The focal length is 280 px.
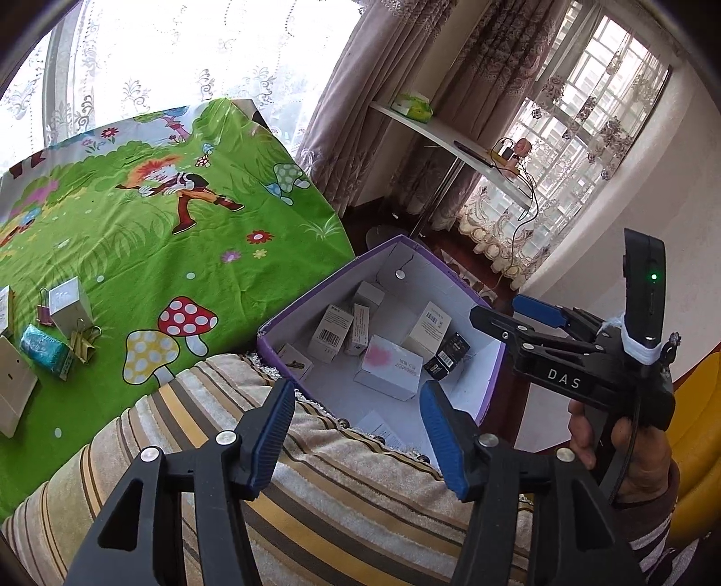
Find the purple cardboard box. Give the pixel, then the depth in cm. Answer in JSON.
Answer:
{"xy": [493, 374], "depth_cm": 34.1}

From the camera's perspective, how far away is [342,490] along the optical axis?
4.75 inches

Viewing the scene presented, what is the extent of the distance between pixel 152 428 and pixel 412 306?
0.45 meters

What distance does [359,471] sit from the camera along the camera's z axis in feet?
0.44

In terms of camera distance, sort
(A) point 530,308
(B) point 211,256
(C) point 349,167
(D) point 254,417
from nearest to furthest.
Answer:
(D) point 254,417 < (A) point 530,308 < (B) point 211,256 < (C) point 349,167

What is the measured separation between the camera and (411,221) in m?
1.66

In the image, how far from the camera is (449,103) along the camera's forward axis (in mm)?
1131

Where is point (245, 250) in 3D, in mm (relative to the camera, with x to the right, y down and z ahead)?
(-135, -75, 316)

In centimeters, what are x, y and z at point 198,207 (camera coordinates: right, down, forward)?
(-22.6, -15.0, 33.4)

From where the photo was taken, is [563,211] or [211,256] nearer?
[211,256]

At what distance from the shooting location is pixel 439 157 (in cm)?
135.4

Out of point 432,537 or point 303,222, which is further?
point 303,222

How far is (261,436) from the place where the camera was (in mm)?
78

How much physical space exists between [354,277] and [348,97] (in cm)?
74.3

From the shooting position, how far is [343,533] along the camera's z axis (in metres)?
0.10

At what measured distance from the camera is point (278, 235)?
352 mm

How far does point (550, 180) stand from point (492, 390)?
1473mm

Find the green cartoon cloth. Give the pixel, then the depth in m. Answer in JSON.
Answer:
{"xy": [149, 252], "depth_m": 0.263}

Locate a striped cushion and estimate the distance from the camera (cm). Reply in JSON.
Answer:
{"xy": [342, 486], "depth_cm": 12.3}

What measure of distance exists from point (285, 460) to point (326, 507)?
0.120 feet
